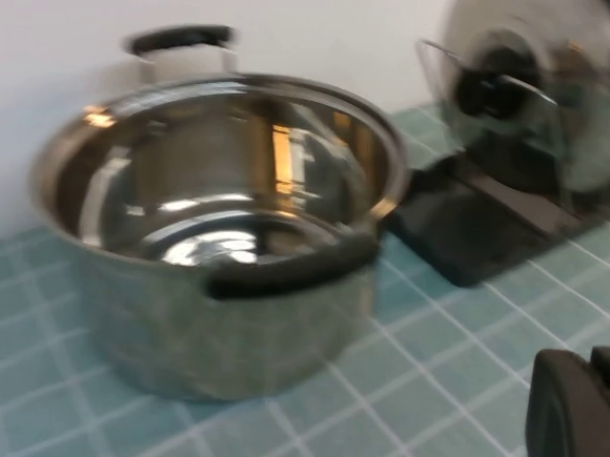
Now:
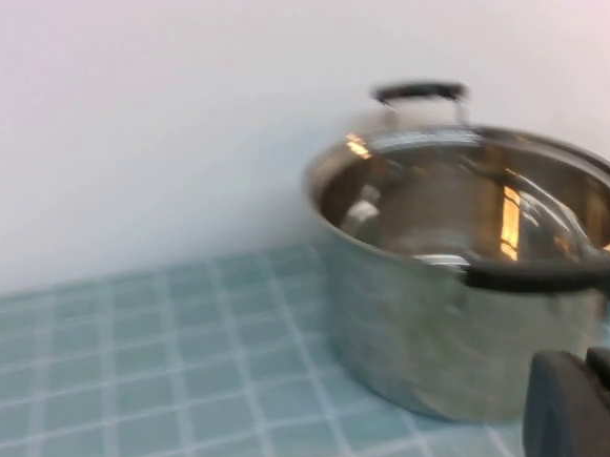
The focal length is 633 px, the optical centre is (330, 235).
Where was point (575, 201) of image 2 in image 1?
[348, 138]
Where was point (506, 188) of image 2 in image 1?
[276, 127]
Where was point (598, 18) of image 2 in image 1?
out of view
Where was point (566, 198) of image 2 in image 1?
[339, 135]
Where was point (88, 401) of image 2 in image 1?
out of view
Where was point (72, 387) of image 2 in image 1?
out of view
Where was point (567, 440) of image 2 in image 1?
on the gripper
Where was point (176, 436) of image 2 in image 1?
out of view
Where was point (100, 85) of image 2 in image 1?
out of view
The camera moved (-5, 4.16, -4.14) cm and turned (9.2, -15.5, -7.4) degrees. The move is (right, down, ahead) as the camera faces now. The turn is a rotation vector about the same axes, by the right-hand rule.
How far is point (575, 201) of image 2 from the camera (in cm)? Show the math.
Same point in image 1: (348, 138)
Lens distortion: small
Corrected for the turn = (348, 138) rotated by (-9.2, 15.5, 7.4) degrees = (530, 253)
Shift in y = 253 - 201 = 52 px
Pixels from centre = 253 - 235 = 18 px
Depth = (focal length * move down - pixels from centre * move ahead) / shift = (633 * 4.16 - 18 * (-4.14)) / 52 = (2633.28 - (-74.52)) / 52 = 2707.8 / 52 = 52.1 cm
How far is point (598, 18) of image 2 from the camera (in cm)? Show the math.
Same point in image 1: out of view, so can't triangulate
Depth by eye ~ 61.0 cm
